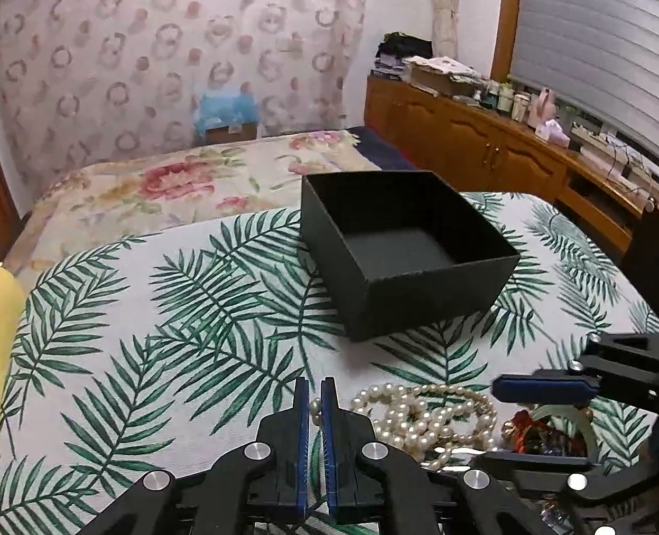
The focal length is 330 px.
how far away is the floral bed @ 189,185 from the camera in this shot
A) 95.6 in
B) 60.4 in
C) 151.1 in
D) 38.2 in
D)
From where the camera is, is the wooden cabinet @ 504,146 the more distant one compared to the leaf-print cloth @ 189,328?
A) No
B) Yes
B)
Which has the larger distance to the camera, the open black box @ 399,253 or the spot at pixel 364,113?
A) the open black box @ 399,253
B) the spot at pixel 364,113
B)
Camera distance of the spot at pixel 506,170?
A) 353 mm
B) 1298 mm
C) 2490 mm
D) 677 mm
B)
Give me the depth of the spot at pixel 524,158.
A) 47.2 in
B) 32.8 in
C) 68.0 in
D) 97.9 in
A)
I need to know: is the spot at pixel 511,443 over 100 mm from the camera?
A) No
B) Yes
B)
